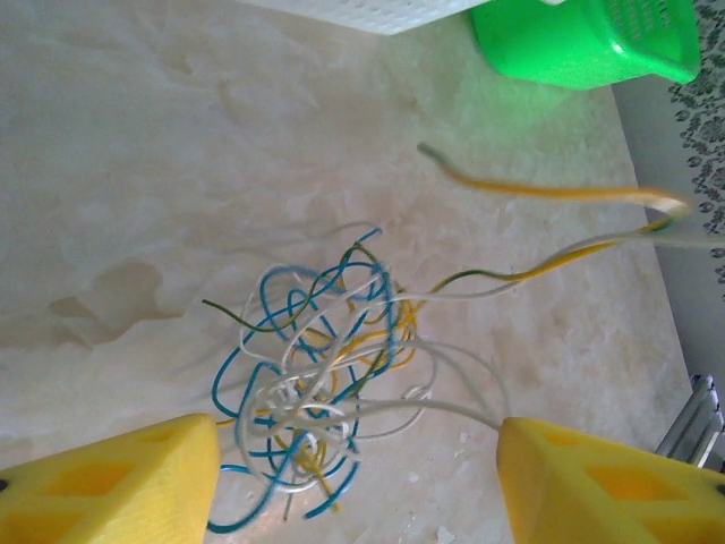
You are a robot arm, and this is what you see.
Which way must you shift to be aligned with the bright green basket at (x=578, y=44): left or right? Answer in JSON.
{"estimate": "right"}

Shift the hand to face the white basket at (x=406, y=19): how much over and up or down? Answer in cm. Roughly is fine. Answer in JSON. Positive means left and down.
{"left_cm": -3, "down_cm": -9}

What is the forward (approach-axis) distance from the jaw tips to the bright green basket at (x=578, y=44)? Answer in cm. Roughly is fine. Answer in JSON.
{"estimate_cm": 27}

